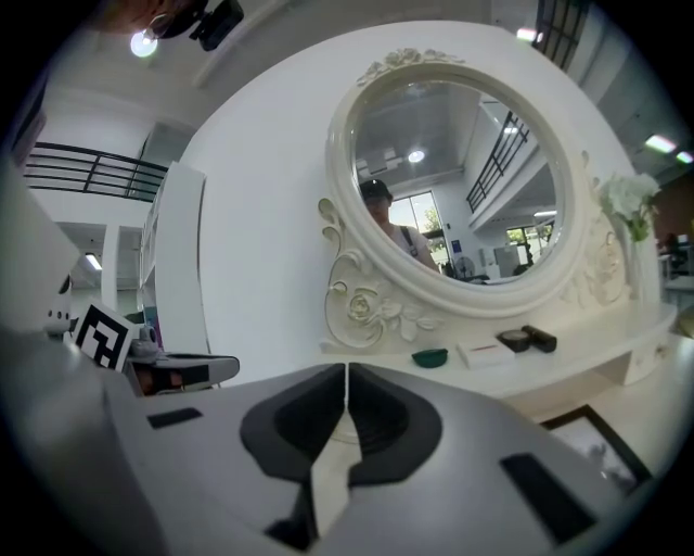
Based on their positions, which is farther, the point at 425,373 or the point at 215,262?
the point at 215,262

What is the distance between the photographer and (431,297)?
9.32 inches

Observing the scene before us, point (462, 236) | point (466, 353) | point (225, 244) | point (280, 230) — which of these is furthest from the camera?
point (225, 244)

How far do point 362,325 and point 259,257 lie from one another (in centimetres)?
40.1

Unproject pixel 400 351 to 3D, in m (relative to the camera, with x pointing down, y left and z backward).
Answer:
(0.128, -0.093, -0.269)

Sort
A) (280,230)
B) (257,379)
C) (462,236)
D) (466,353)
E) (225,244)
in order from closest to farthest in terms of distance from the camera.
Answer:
(466,353)
(462,236)
(280,230)
(257,379)
(225,244)

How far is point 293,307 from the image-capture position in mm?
424

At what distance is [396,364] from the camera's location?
0.240m

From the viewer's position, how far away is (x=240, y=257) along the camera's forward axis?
53.9 cm

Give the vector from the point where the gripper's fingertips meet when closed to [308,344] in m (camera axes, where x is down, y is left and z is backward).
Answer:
(0.118, 0.096, -0.295)

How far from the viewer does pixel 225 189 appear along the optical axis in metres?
0.620

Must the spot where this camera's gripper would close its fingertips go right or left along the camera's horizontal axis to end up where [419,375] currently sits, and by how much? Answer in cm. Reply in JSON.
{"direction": "right", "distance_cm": 10.4}

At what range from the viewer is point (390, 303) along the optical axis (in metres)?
0.275

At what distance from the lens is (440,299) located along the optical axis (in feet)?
0.757

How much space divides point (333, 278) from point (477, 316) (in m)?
0.260

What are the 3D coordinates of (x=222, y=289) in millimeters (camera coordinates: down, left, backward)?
(45, 535, -599)

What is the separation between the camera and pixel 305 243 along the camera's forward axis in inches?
16.06

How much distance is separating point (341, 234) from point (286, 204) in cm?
24.7

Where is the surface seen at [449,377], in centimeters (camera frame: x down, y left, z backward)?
(12.4, -12.7, -16.8)

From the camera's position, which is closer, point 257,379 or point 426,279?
point 426,279

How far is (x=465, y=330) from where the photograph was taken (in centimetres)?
22.7

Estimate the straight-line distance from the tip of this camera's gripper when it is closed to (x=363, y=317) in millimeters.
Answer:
170

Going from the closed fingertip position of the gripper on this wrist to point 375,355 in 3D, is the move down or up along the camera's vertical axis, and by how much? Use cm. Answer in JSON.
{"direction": "down", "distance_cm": 8.9}

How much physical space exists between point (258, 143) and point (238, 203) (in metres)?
0.270

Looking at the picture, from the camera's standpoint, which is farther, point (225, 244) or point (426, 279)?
point (225, 244)

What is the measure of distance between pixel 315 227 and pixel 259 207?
26.5cm

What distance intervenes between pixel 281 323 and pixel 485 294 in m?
0.477
